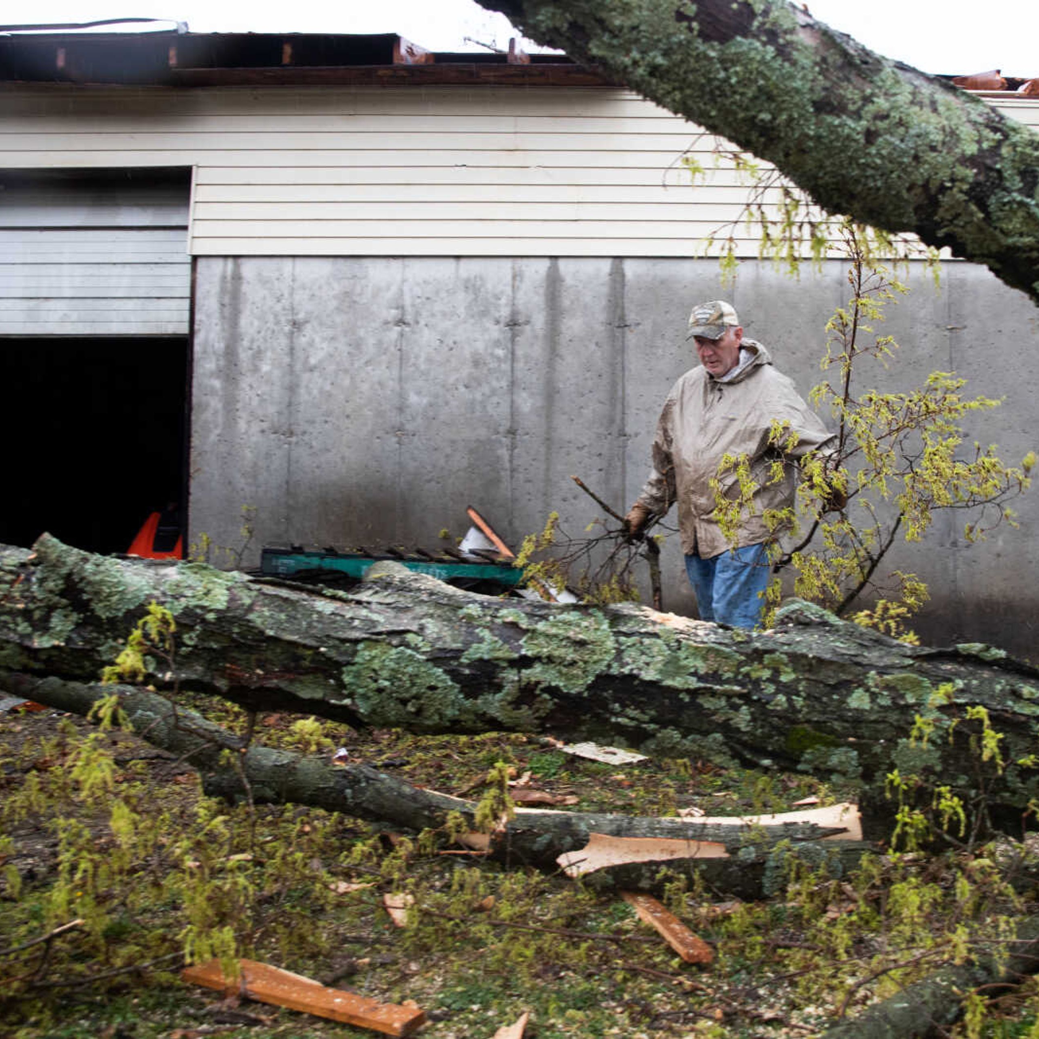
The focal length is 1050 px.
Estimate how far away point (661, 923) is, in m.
2.83
